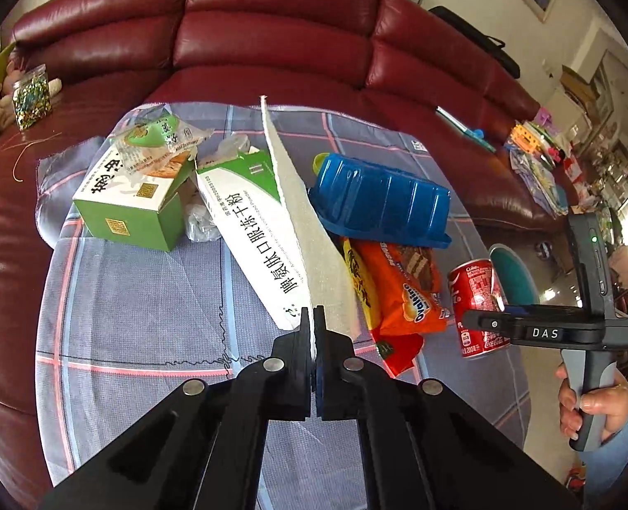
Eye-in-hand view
Operator: Give the depth of the blue plastic tray @ x=379, y=198 relative to the camera. Roughly is fine.
Robot: 198 millimetres
Operator: The red leather sofa @ x=276, y=37 and the small snack packet @ x=160, y=140: which one is nearer to the camera?
Robot: The small snack packet
Operator: So how far is the orange Ovaltine wrapper @ x=404, y=289 from the small snack packet @ x=160, y=140? Roughly is fine.
Robot: 226 millimetres
Operator: Check whether the distance from the camera to pixel x=101, y=178 is below 320 millimetres.
Robot: Yes
